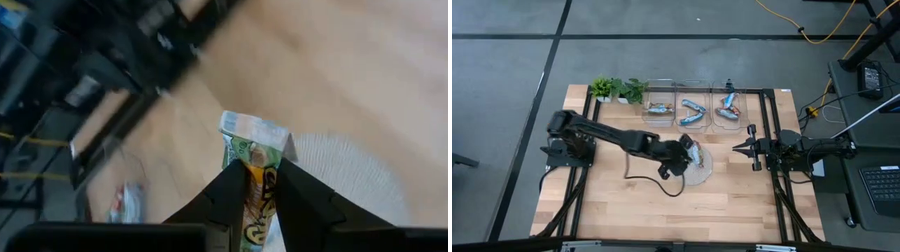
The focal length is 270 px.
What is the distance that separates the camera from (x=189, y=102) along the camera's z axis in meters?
0.51

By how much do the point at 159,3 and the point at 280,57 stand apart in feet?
0.66

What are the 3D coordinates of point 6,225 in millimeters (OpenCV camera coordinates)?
(-2553, 1170, 3072)

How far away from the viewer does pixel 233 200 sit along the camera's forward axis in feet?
0.23

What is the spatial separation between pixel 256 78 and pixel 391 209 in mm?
260

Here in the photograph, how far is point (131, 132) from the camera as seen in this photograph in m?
0.59

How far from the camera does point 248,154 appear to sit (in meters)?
0.10

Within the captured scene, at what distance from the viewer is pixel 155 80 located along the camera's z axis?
551 mm

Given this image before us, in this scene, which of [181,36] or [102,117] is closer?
[181,36]

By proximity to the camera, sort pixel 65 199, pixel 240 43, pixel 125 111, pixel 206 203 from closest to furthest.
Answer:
pixel 206 203 < pixel 240 43 < pixel 125 111 < pixel 65 199

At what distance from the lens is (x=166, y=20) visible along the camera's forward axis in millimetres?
326

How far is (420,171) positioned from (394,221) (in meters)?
0.06

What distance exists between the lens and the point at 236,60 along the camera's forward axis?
46.9cm

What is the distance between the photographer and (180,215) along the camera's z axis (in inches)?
2.43

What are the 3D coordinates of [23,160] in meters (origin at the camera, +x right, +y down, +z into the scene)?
(-2.518, 0.431, 3.290)

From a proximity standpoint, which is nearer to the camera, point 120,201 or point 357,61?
point 357,61

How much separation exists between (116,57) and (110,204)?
0.37m

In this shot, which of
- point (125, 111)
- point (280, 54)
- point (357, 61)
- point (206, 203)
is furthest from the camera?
point (125, 111)

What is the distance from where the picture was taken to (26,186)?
124.75 inches

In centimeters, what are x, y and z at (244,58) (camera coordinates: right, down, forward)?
(3.7, -11.8, 46.0)

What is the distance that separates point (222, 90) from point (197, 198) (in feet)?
1.32

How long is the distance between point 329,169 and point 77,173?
583mm

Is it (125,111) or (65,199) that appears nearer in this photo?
(125,111)
